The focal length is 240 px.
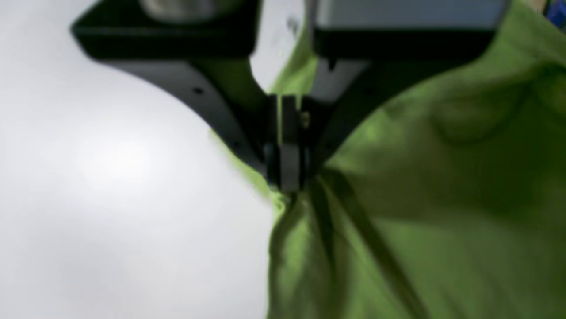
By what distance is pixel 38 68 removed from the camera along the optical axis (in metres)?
0.223

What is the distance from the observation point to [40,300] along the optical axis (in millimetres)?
189

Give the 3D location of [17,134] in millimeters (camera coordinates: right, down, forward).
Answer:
(-242, -23, 211)

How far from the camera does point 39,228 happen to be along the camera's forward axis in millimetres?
197

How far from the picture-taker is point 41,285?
189mm

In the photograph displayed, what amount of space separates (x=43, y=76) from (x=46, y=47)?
0.106 feet

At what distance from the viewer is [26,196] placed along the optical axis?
202mm

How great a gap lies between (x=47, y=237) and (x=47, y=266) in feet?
0.076

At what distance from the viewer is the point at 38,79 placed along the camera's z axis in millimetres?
221

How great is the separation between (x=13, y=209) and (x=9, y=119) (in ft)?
0.275

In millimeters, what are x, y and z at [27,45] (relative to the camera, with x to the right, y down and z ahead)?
(-254, -113, 227)

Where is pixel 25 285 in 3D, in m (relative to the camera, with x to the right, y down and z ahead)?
(-0.214, 0.104, 0.189)

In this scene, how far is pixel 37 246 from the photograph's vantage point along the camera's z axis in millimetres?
195

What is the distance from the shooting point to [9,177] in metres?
0.205

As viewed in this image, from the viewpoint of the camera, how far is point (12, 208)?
200 millimetres
